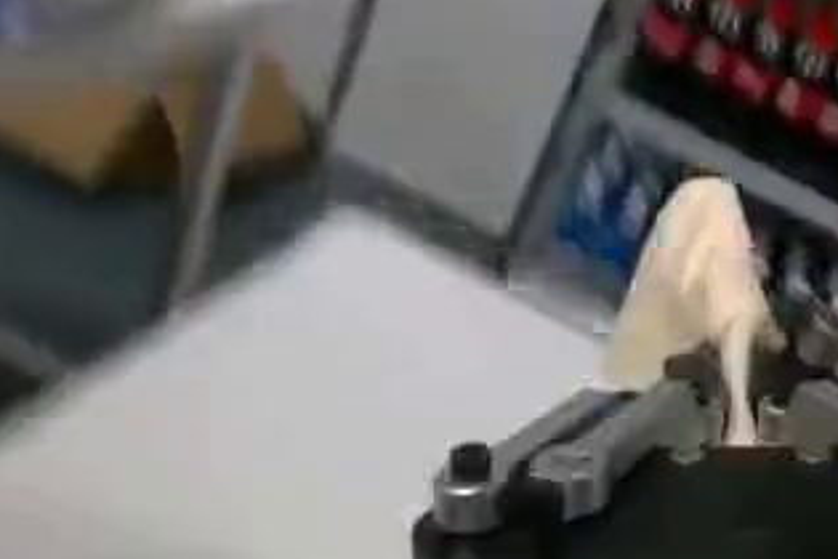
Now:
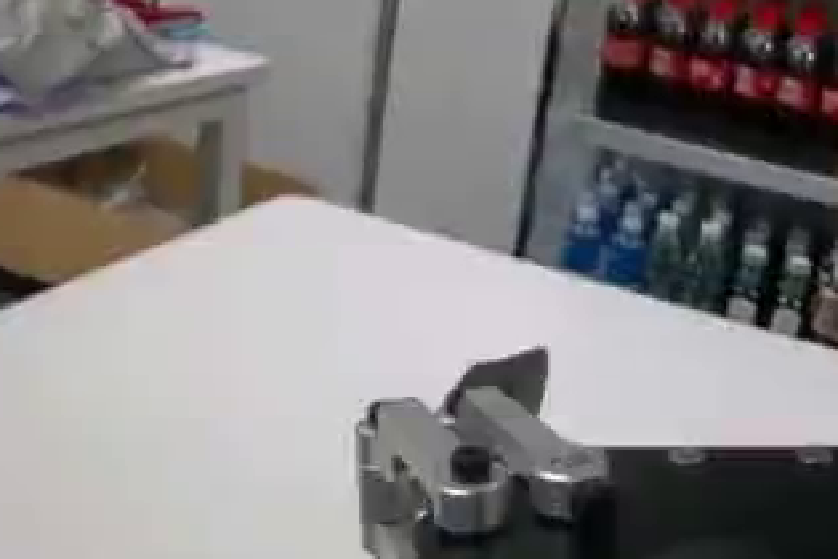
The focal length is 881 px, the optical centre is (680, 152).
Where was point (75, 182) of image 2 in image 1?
hidden
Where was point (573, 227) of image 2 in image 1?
[578, 201]
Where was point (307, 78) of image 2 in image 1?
out of view
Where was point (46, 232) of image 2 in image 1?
out of view
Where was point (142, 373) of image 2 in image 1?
[234, 512]
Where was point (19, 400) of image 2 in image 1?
[101, 555]
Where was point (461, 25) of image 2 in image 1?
out of view
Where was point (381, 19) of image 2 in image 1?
out of view
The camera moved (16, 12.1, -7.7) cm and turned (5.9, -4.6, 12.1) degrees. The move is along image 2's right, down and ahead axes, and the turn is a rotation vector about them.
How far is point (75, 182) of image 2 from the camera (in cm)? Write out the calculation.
In image 1: hidden, so can't triangulate
Estimated depth ~ 213.0 cm
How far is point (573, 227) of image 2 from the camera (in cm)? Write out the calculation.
In image 1: (578, 201)
Lens distortion: small
With the camera's turn undone = (578, 201) rotated by (-5.9, 4.6, -12.1) degrees = (670, 305)
Parallax in x = 670 - 573 = 97 px
Pixels from centre = 670 - 680 = -10 px
Depth = (focal length * move right - pixels from centre * move ahead) / parallax = (881 * 16 - (-10) * (-7.7)) / 97 = (14096 - 77) / 97 = 14019 / 97 = 144.5 cm
